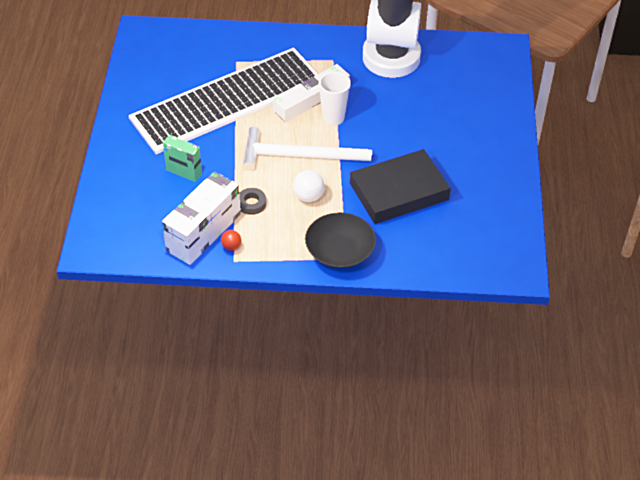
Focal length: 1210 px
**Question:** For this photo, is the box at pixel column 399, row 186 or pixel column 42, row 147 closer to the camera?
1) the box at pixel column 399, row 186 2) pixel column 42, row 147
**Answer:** 1

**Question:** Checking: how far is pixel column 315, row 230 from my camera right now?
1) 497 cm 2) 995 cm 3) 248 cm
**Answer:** 3

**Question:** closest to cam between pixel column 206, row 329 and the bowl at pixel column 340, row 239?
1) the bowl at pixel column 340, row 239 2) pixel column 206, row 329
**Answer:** 1

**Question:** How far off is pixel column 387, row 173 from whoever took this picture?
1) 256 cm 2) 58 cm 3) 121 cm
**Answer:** 1

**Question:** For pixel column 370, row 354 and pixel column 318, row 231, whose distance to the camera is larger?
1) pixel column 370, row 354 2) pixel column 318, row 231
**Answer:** 1

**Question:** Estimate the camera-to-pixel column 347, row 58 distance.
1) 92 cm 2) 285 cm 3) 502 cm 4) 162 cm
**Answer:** 2

